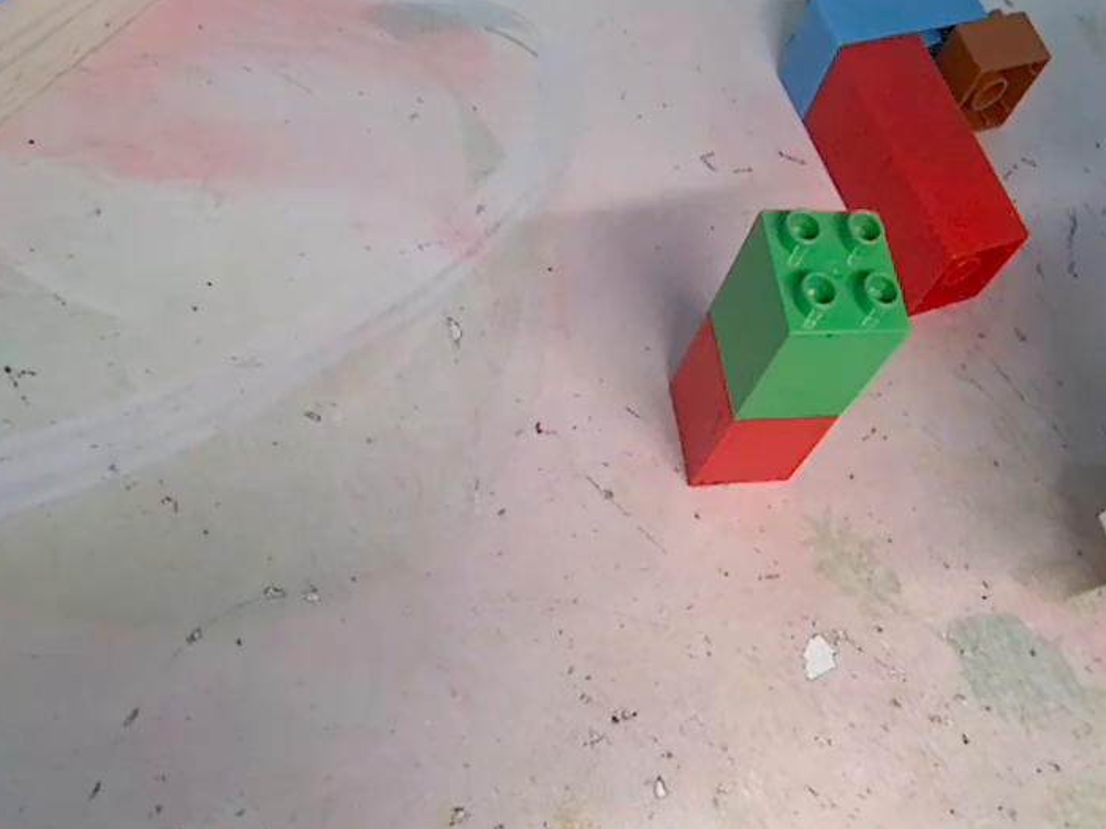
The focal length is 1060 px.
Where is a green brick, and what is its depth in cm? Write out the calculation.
Pixel: (810, 317)
Endpoints: (805, 211), (814, 417)
Size in the image = sqrt((814 - 805)**2 + (417 - 211)**2) = 206 px
Real size ~ 4.8 cm
Depth = focal length * real size / size in the image = 1060 * 4.8 / 206 = 24.7 cm
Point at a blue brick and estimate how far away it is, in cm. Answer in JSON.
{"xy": [916, 7], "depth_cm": 35.4}
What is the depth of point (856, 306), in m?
0.248
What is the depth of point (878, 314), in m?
0.248
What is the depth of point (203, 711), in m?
0.256
